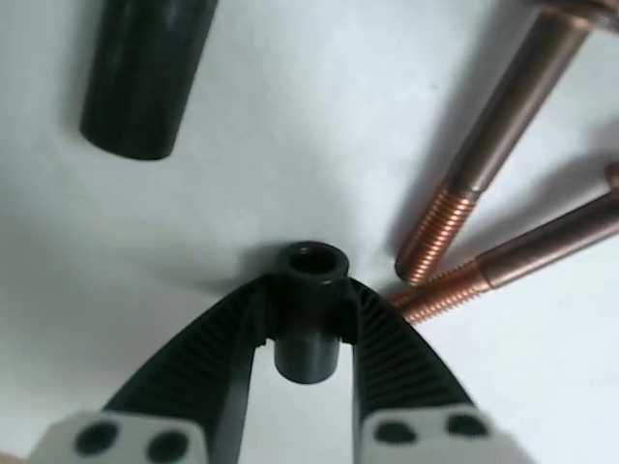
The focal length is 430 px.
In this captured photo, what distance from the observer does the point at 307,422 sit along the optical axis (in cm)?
15.6

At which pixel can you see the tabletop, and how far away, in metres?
(290, 164), 0.100 metres

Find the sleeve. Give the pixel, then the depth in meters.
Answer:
(307, 333), 0.118 meters

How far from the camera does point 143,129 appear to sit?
8.6cm

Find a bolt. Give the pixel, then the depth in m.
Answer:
(495,135), 0.092 m

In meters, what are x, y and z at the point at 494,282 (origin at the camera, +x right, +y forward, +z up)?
(0.045, 0.112, -0.013)

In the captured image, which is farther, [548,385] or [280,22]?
[548,385]

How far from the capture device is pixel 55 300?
0.117m

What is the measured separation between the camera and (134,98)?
0.269 ft

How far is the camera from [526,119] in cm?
9.0

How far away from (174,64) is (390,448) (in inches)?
3.07

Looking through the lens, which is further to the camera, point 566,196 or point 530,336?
point 530,336

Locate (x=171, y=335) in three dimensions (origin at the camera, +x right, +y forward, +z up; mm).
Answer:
(-43, 128, -30)

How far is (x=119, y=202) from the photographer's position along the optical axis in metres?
0.103

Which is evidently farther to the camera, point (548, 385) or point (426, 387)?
point (548, 385)

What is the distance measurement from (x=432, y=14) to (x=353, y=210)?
1.80 inches

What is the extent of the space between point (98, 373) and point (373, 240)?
9.4 centimetres

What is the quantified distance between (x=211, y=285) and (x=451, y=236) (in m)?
0.064

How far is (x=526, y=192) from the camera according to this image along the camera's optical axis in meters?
0.106

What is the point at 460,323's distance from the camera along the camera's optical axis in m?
0.131
